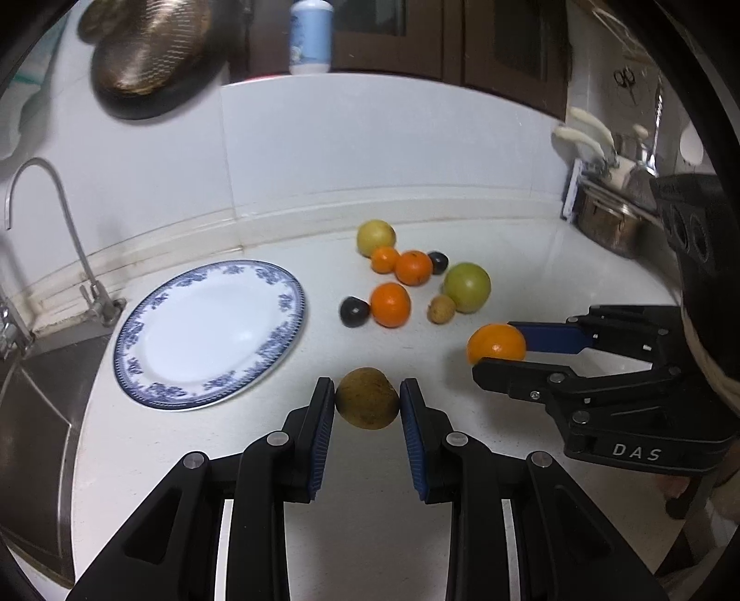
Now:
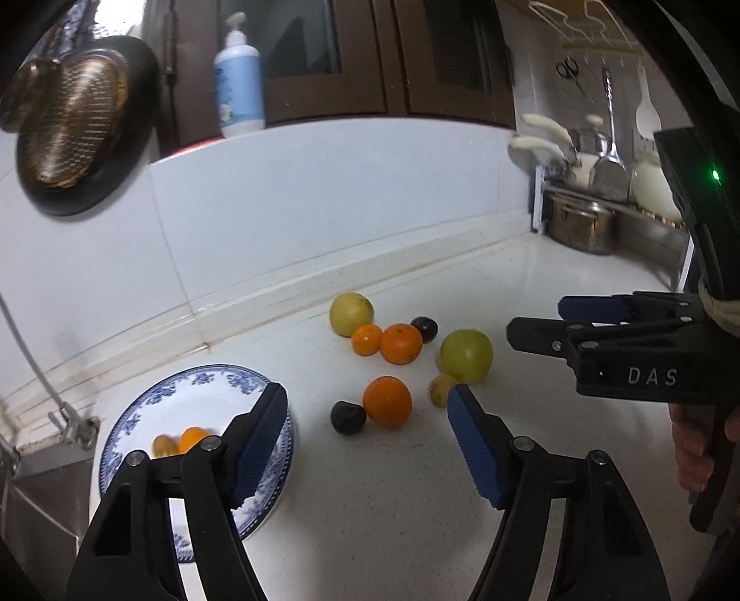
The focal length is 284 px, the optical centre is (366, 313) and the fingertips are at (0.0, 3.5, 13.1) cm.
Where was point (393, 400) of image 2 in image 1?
[395, 304]
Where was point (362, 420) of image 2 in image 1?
[365, 316]
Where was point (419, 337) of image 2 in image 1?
[430, 265]
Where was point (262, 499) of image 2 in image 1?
[263, 361]
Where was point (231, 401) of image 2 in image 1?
[257, 289]
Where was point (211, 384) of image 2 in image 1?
[240, 275]
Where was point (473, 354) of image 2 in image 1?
[473, 285]
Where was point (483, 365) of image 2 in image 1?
[480, 298]
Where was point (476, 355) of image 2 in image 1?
[475, 286]
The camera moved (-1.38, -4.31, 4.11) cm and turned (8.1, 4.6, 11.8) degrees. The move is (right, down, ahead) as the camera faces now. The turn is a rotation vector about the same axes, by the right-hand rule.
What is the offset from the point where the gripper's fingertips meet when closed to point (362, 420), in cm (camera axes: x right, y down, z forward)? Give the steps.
In image 1: (365, 316)
Lens distortion: too large to triangulate
Estimated depth ≈ 20.8 cm
Right of the camera ≈ -0.3 cm
Down from the camera ≈ 8.2 cm
From the fingertips = (right, down, depth) − fingertips = (-0.3, 8.2, 20.8) − (0.0, 3.5, 13.1) = (-0.3, 4.7, 7.7) cm
If I closed now, would that point be between the fingertips? no
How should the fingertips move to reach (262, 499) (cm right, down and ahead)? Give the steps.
In image 1: (263, 361)
Lens distortion: too large to triangulate
Estimated depth ≈ 15.4 cm
Right of the camera ≈ -7.1 cm
Down from the camera ≈ 12.7 cm
From the fingertips = (right, down, depth) − fingertips = (-7.1, 12.7, 15.4) − (0.0, 3.5, 13.1) = (-7.1, 9.2, 2.3) cm
If I closed now, would that point be between the fingertips? no
